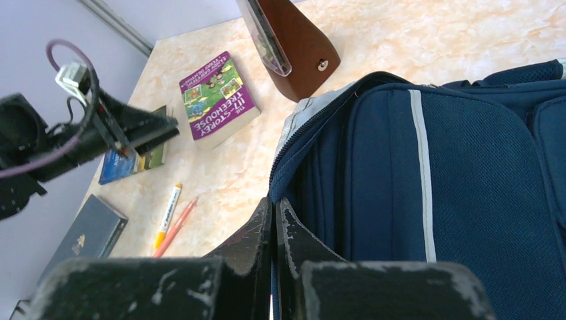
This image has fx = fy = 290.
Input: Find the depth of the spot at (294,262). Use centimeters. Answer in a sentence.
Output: The spot at (294,262) lies at roughly 6.9 cm from the camera.
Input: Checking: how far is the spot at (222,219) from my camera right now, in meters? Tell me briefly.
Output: The spot at (222,219) is at a depth of 0.480 m.
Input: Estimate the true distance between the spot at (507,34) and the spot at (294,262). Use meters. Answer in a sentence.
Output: The actual distance between the spot at (507,34) and the spot at (294,262) is close to 0.473 m.
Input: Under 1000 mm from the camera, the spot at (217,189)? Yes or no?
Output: Yes
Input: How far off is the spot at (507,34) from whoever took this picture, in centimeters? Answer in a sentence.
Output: Relative to the camera, the spot at (507,34) sits at a depth of 38.1 cm.
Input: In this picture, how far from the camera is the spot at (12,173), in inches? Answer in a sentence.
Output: Seen from the camera, the spot at (12,173) lies at a depth of 14.0 in.
